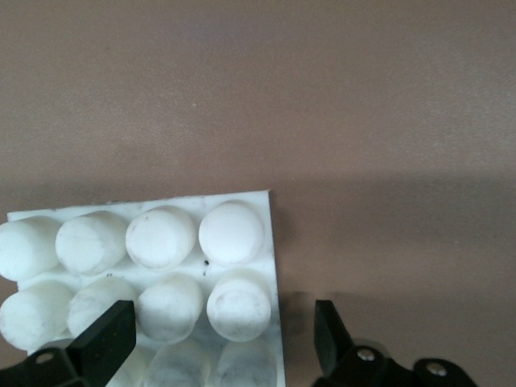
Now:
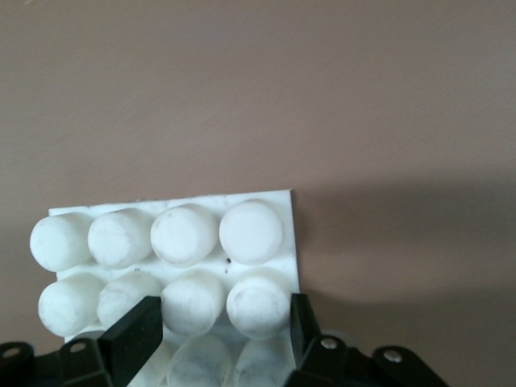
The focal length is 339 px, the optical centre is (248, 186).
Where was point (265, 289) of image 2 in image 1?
moved
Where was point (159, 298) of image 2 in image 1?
moved
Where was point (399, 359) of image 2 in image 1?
on the gripper
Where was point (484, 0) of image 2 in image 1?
out of view
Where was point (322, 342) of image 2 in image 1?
on the gripper
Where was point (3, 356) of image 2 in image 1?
on the gripper
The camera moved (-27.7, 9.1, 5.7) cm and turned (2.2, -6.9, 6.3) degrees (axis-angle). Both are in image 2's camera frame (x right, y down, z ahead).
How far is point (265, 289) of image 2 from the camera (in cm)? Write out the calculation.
In image 1: it moved, so can't triangulate
Estimated depth ≈ 13.6 cm
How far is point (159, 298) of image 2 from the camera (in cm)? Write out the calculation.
In image 1: it moved, so can't triangulate
Estimated depth ≈ 14.9 cm
